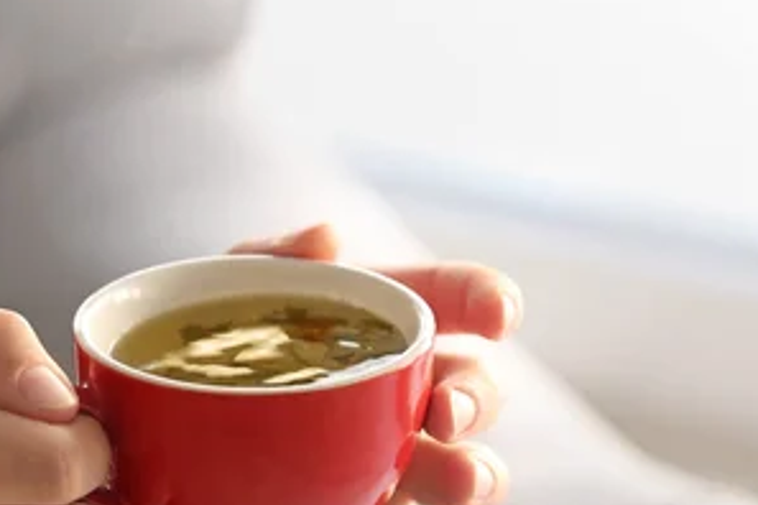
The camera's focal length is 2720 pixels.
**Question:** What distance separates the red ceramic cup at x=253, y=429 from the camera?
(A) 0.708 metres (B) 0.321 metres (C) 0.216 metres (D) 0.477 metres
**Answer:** A

